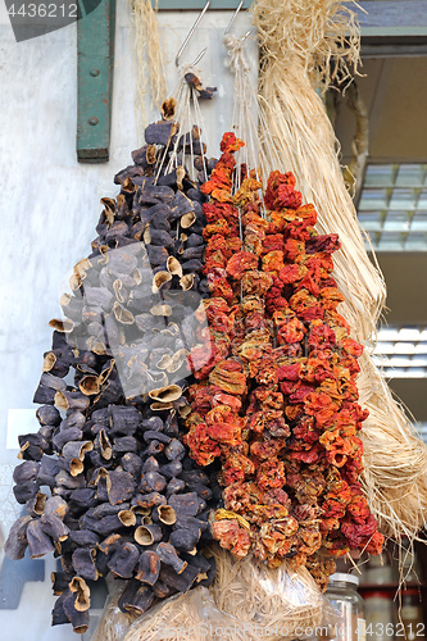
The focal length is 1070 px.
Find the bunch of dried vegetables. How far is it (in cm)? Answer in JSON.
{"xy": [125, 400], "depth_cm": 149.3}
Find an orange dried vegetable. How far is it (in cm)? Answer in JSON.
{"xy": [277, 380], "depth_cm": 145.5}
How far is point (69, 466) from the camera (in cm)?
145.4
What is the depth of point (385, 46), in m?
1.959
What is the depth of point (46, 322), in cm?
172.1
